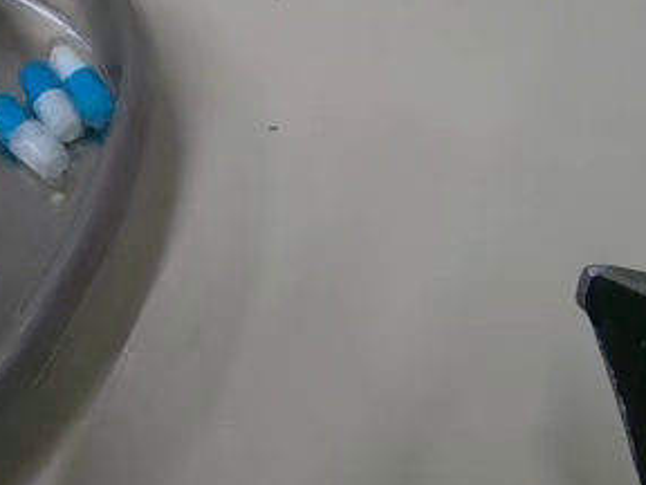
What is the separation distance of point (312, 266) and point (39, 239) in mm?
49

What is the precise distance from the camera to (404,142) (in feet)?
0.573

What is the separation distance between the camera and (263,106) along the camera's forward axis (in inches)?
6.97

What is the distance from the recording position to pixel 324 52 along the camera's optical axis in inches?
7.41

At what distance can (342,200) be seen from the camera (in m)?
0.164

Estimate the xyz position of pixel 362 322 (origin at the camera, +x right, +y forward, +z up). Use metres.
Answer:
(0.006, 0.149, -0.013)

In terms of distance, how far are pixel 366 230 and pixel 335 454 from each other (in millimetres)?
44

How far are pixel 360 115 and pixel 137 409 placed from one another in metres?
0.076

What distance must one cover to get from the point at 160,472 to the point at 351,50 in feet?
0.332

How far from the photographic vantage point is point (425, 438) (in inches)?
5.41

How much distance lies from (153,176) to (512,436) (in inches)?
3.07

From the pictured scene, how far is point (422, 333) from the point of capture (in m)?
0.149

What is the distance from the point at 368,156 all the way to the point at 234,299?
0.138 ft

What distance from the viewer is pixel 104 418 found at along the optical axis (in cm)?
13.3

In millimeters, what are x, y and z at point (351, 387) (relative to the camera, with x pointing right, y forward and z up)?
(4, 141, -23)

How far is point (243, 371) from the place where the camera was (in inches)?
5.55

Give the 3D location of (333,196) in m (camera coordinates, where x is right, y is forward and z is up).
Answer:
(0.002, 0.165, 0.009)

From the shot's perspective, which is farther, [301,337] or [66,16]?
[66,16]

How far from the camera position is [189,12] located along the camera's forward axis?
192mm

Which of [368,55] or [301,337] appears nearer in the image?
[301,337]
